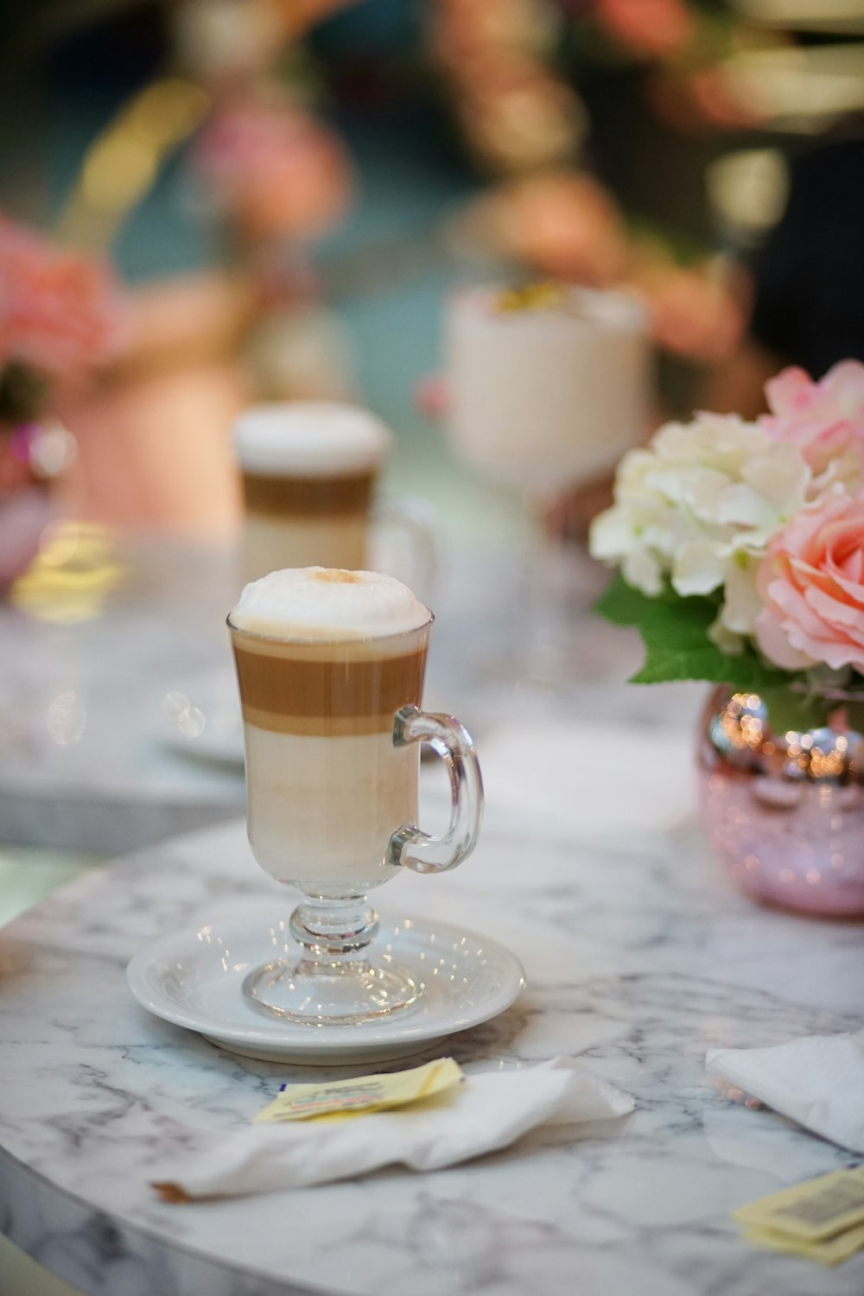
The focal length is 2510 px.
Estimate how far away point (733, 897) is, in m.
1.08
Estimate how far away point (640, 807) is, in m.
1.19
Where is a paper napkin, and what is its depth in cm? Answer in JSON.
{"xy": [394, 1135], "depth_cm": 82.8}
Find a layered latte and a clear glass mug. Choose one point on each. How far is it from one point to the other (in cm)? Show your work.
Layered latte: at (329, 722), depth ≈ 91.2 cm
Clear glass mug: at (345, 809), depth ≈ 91.5 cm
Difference across the image ≈ 3.2 cm
Depth difference = 91.5 - 91.2 = 0.3 cm
Total distance = √(difference across the image² + depth difference²) = √(3.2² + 0.3²) = 3.2 cm
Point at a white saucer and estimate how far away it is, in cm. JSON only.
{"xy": [259, 938], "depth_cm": 99.3}
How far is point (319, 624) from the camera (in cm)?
89.7
